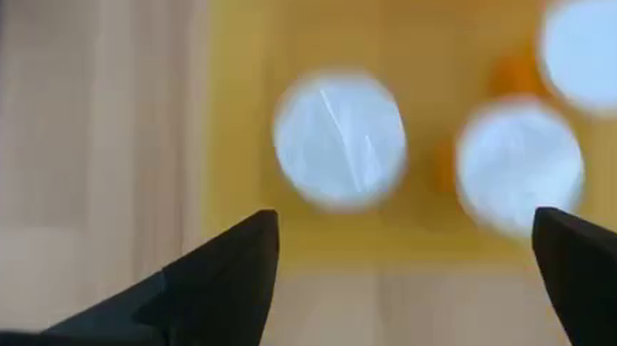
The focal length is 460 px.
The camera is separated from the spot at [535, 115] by 6.0 in.
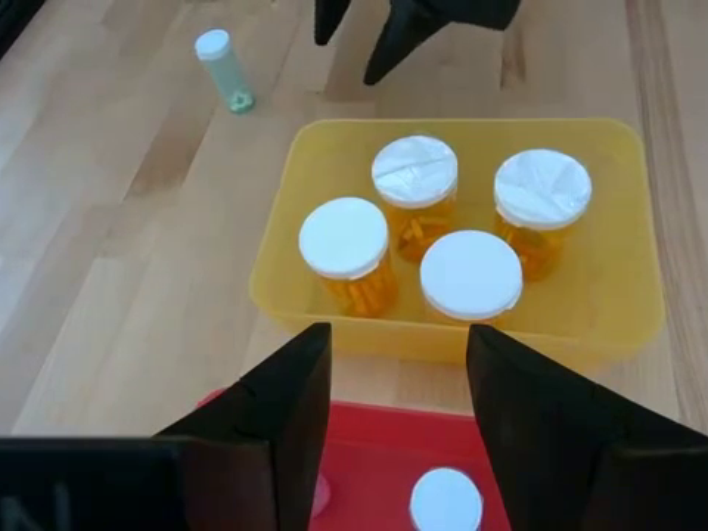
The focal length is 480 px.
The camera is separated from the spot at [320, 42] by 14.6 in.
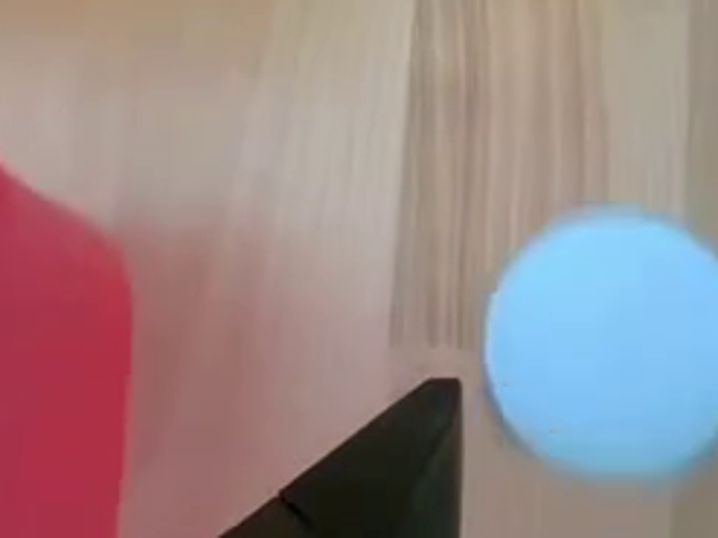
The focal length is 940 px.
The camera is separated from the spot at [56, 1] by 6.7 in.
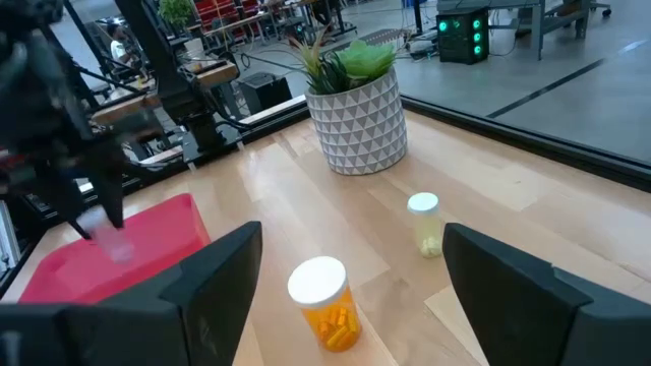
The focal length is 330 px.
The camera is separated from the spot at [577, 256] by 10.7 in.
